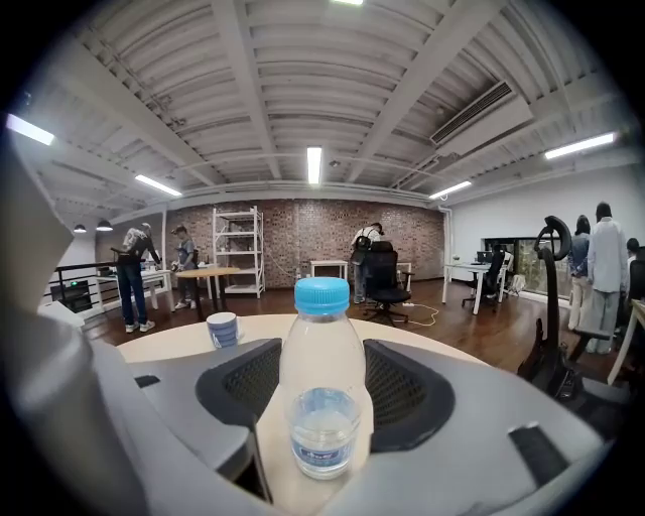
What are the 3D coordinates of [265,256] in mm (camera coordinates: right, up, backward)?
(-1536, 150, -3855)

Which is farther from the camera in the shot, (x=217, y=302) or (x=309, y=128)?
(x=217, y=302)

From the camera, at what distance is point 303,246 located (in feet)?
13.038

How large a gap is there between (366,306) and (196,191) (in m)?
4.875

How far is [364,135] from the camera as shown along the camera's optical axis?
2.193 m

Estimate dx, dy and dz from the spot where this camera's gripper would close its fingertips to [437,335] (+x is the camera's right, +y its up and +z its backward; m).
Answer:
(1.447, -0.869, -1.449)

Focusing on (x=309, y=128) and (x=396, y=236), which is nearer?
(x=309, y=128)

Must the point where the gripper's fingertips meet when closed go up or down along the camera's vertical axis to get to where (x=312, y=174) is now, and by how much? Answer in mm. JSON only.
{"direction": "up", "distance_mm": 1664}

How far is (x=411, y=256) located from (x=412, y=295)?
1820 millimetres

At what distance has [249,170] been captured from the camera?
3165mm

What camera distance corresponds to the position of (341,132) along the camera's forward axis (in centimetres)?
214.0

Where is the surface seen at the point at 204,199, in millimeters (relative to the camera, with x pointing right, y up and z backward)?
(-3360, 1774, -3446)

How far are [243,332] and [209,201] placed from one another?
4638 mm

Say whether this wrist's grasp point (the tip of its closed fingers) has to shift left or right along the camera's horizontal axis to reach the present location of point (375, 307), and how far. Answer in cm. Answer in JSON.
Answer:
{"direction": "right", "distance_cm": 94.7}

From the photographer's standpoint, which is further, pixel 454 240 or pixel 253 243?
pixel 454 240

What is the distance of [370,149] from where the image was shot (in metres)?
2.224

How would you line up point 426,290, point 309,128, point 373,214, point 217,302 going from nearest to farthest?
1. point 309,128
2. point 217,302
3. point 426,290
4. point 373,214

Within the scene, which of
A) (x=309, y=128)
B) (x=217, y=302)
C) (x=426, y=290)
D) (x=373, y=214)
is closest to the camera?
(x=309, y=128)

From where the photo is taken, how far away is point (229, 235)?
3256 millimetres

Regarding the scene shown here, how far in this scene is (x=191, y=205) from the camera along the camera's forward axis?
11.157 ft

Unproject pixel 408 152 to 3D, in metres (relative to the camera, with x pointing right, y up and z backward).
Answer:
(1.745, 2.262, -2.506)

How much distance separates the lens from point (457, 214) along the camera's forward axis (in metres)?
3.994

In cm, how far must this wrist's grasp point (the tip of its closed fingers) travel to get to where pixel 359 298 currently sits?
313.2

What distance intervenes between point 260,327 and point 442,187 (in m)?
5.660

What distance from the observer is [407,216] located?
4.389 metres

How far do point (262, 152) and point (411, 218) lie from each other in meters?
4.540

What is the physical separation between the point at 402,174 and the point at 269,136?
10.465 feet
